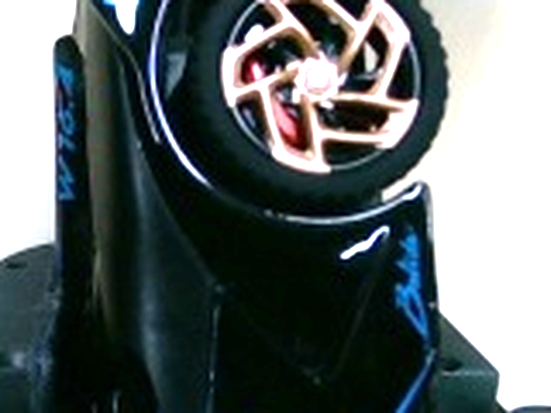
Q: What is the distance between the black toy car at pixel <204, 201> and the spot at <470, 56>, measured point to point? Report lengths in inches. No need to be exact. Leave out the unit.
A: 5
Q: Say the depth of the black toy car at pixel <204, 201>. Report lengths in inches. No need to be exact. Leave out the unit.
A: 3
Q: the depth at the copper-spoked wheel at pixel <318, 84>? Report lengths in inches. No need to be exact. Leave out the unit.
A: 3
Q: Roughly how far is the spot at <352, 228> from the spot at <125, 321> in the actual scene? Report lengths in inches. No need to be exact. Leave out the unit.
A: 1
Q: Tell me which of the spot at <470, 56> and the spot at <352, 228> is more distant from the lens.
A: spot at <470, 56>
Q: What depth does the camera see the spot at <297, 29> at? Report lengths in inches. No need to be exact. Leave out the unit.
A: 3
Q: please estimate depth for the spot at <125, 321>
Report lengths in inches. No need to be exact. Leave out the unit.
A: 3
